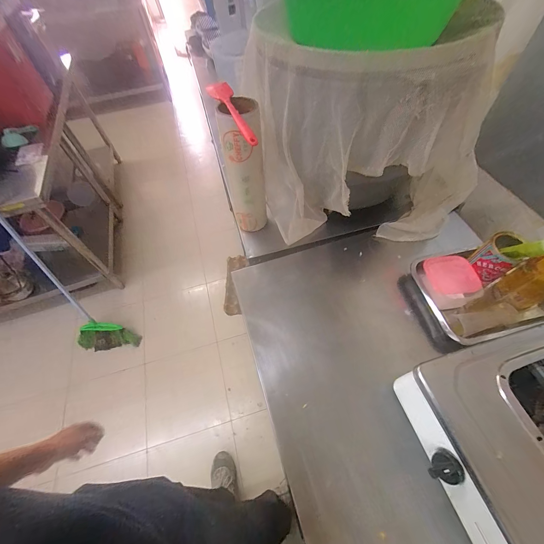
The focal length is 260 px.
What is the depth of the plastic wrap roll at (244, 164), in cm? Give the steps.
Edge pixels: (235, 96), (254, 232)
True size ≈ 33.9 cm
Size in the image = √((254 - 235)² + (232 - 96)²) = 137 px
Depth = focal length × true size / size in the image = 260 × 33.9 / 137 = 64.3 cm
